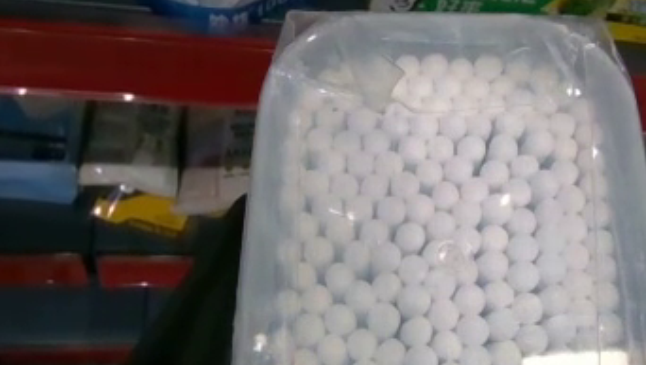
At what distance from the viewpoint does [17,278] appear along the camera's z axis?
731 mm

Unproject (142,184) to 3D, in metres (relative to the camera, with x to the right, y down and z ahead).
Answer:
(-0.198, 0.004, 0.704)

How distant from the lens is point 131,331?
3.476 feet

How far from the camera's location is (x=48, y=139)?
69.7cm

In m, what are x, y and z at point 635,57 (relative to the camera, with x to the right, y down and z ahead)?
(0.185, -0.074, 0.360)

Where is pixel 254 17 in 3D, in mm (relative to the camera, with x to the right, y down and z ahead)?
(-34, -81, 320)

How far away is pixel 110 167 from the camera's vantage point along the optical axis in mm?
701

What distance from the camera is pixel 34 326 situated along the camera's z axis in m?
1.054

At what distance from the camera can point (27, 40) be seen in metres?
0.320

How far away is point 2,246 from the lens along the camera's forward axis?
2.304 feet

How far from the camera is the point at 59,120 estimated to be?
0.703 metres

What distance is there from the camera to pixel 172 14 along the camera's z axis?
31.7cm
